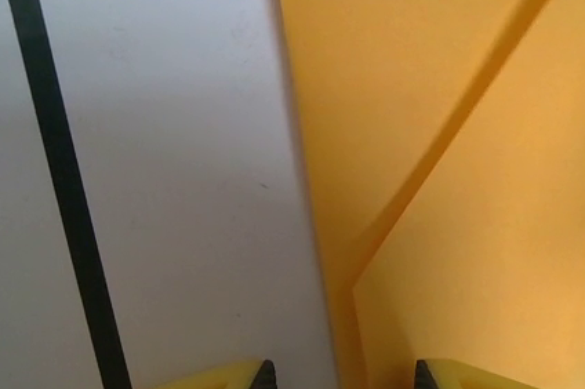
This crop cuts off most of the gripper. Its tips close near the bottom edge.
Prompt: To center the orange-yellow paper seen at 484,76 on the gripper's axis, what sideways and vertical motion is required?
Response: right: 0.027 metres, up: 0.044 metres

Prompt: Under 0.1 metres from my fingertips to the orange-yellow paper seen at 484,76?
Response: yes

